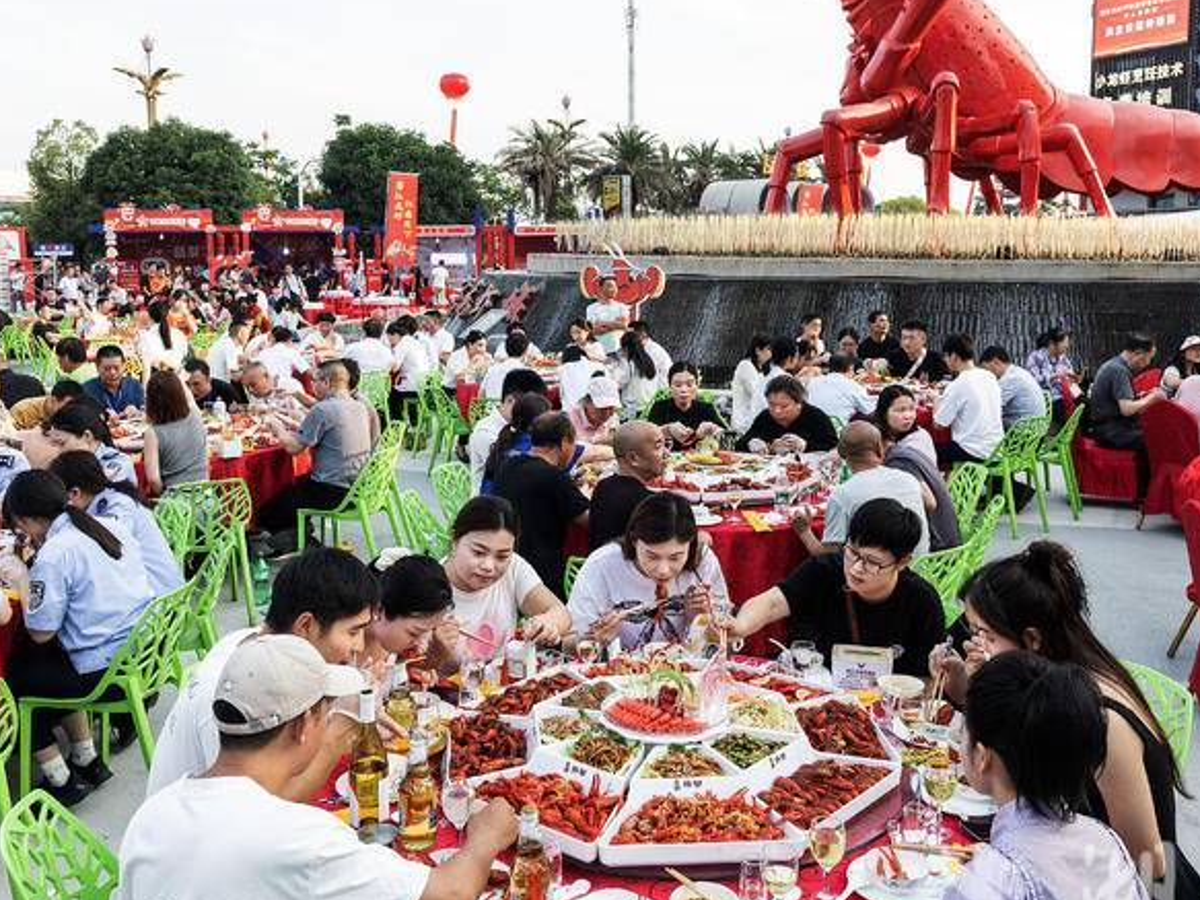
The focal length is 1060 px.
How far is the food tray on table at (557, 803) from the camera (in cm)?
258.2
